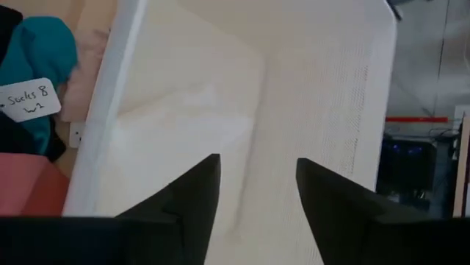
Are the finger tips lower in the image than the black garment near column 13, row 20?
Yes
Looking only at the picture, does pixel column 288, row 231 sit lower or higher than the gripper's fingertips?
Lower
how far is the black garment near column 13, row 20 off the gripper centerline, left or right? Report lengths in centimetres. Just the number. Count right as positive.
-22.6
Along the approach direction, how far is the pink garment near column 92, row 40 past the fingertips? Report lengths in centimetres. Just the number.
20.9
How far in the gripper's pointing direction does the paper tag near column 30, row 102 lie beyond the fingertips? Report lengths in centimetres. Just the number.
12.3
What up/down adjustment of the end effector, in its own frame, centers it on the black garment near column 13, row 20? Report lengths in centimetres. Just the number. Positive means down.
-7.7
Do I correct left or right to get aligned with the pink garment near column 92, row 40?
left
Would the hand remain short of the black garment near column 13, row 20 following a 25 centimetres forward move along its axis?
No
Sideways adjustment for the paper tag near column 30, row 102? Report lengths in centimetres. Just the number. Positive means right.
-20.4
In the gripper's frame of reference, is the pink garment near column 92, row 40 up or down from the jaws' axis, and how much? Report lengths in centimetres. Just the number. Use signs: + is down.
-6.0
